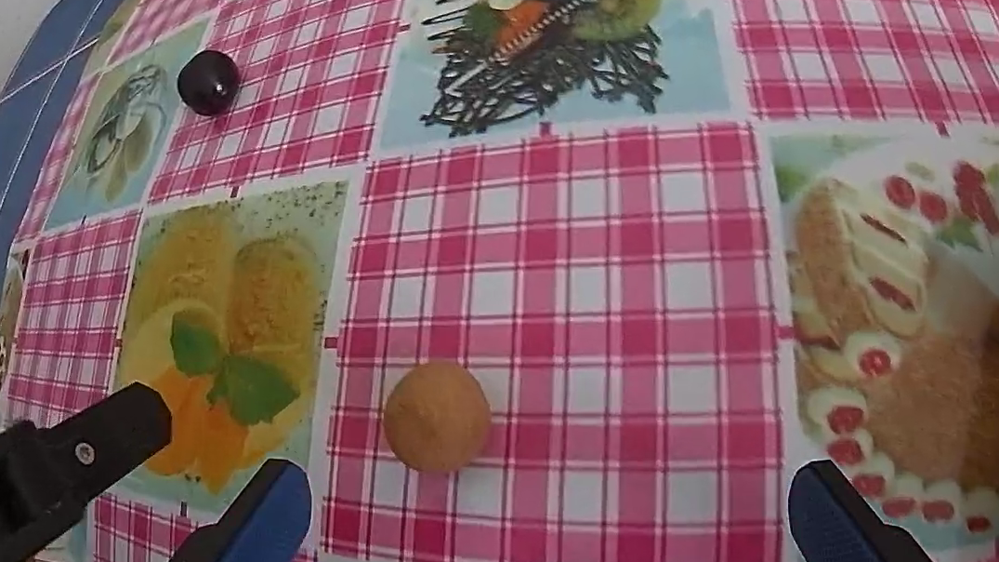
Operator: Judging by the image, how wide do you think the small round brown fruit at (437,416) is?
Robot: 25mm
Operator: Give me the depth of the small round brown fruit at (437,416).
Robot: 125mm
